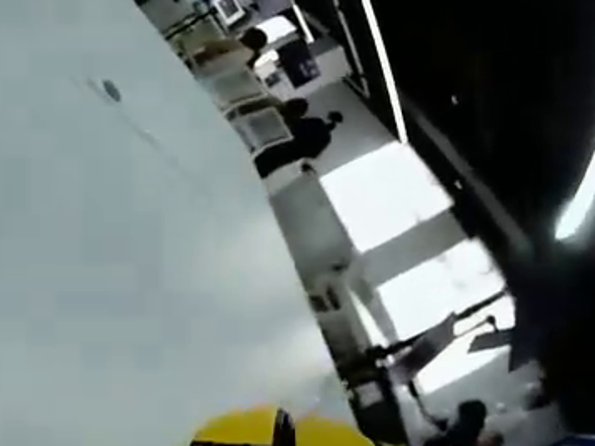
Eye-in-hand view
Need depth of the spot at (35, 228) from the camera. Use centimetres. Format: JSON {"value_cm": 19.6}
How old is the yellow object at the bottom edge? I can't tell its age from the photo.
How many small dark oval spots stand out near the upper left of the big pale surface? One
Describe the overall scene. This is a blurry, strongly tilted view of an indoor room, with a large smooth pale surface filling the left side. Beyond it are people, cluttered furniture and bright rectangular areas, while the right side is mostly dark with glowing strips of light. Something yellow shows at the bottom edge.
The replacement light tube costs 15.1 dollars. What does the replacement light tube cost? 15.1 dollars
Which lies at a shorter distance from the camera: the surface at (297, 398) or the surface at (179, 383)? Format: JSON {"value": "surface at (179, 383)"}
